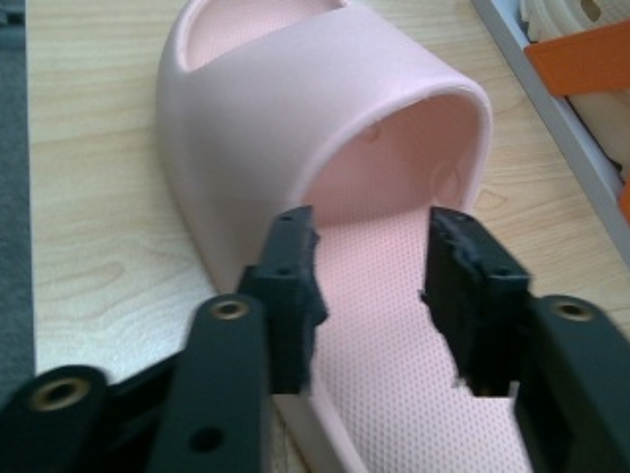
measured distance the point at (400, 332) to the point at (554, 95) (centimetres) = 16.8
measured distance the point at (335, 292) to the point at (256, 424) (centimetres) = 12.1
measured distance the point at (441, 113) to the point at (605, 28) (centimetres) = 12.1
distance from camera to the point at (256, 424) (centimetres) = 5.1
